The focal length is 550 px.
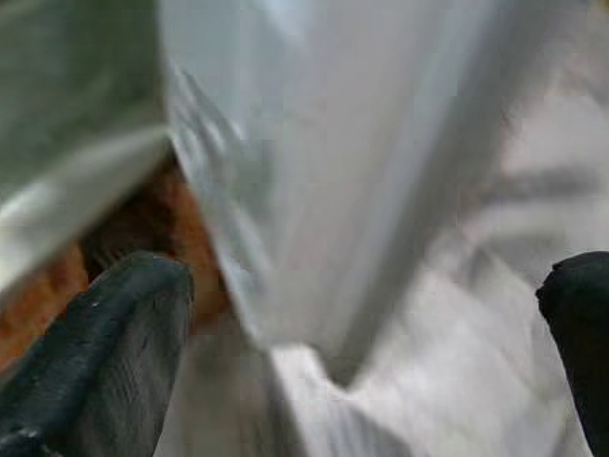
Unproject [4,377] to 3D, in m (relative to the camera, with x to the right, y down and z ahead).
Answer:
(-0.033, 0.017, 0.062)

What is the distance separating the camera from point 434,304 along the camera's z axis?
39.50 inches

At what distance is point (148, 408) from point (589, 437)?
0.073 meters

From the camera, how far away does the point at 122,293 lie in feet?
0.255

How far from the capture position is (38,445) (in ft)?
0.182

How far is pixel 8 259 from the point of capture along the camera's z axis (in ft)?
1.831

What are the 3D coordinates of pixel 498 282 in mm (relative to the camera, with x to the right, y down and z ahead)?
(385, 108, 1061)

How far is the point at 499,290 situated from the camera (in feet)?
3.446

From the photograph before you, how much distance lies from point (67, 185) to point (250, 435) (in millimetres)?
464

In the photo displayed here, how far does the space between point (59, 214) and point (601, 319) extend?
0.592m

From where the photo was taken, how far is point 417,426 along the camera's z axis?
2.830 ft

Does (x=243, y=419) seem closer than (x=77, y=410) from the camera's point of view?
No

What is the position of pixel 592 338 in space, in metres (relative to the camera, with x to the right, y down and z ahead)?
(0.046, 0.017, 0.084)

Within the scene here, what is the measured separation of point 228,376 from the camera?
34.25 inches

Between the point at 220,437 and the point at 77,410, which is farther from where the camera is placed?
the point at 220,437

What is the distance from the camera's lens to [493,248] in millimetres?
1114

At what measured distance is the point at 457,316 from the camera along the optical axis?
996 millimetres

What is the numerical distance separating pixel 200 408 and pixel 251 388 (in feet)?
0.276

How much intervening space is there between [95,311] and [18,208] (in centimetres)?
55.7

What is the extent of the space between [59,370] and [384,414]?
86.8 cm
